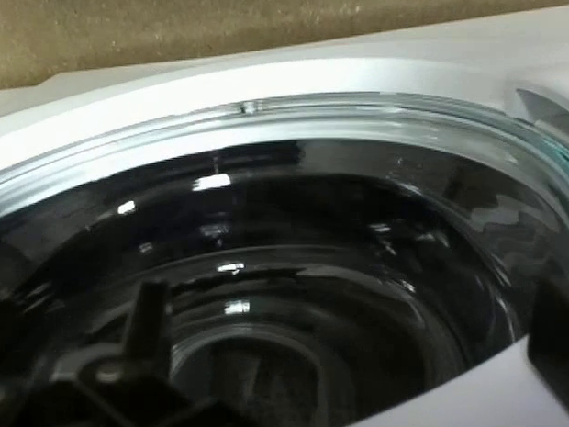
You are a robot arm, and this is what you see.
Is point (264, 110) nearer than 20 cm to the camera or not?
no

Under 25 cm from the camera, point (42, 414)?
yes

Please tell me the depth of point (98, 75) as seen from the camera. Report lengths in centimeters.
87.8 cm, roughly.

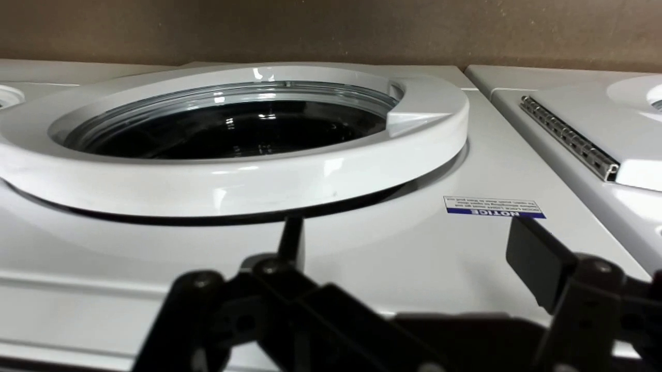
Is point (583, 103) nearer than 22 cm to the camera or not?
no

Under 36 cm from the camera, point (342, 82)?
no

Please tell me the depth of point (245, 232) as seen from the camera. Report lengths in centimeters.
28.4 cm, roughly.

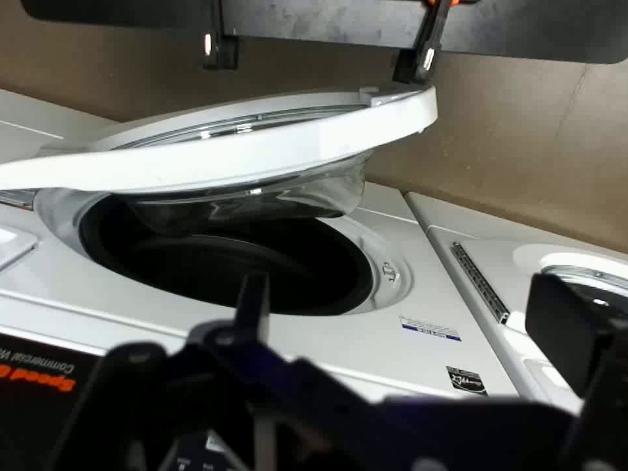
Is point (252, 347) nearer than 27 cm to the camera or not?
yes

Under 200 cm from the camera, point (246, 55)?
yes

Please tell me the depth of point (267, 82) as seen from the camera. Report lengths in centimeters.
118.5 cm, roughly.

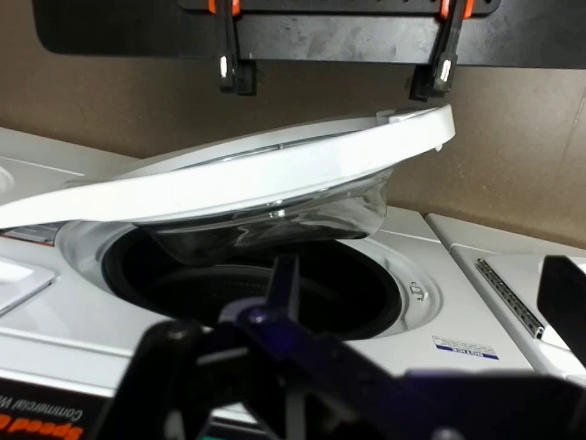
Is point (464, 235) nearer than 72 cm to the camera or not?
no

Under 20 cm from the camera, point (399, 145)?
no

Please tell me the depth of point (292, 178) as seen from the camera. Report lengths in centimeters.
42.2 cm, roughly.

